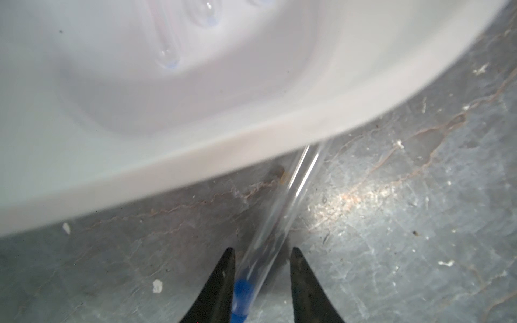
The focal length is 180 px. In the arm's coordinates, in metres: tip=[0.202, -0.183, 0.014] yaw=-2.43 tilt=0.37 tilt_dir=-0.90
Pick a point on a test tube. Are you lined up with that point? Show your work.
Test tube: at (283, 207)
Spot straight below the gripper: (260, 252)
Gap right in the image ≈ 0.012 m
Gap up in the image ≈ 0.024 m
Image right, in the arm's axes = (cos(yaw), sin(yaw)) = (cos(-2.43), sin(-2.43)) = (-0.757, -0.653)
Image up, in the arm's axes = (-sin(yaw), cos(yaw)) = (0.653, -0.757)
Move = gap right × image right + gap up × image up = 0.012 × (-0.757, -0.653) + 0.024 × (0.653, -0.757) = (0.007, -0.026) m
Target = tip + move = (0.202, -0.183) + (0.007, -0.026) = (0.209, -0.209) m
Distance to move = √(0.007² + (-0.026)²) = 0.027 m
Lined up (within 0.02 m)? 0.027 ≥ 0.02, so no
